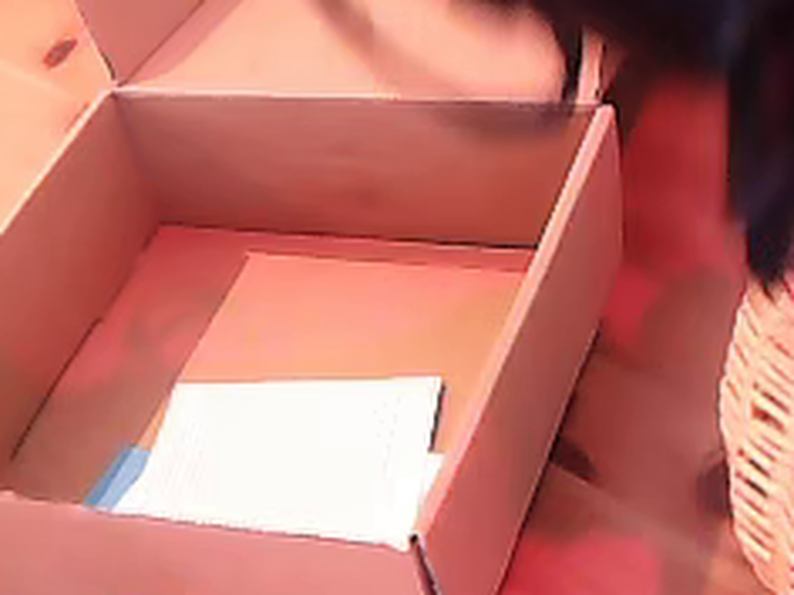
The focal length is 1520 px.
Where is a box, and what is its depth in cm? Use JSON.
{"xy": [270, 210], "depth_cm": 60.6}
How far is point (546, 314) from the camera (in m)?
0.482
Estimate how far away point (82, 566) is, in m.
0.463
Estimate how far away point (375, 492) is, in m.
0.508
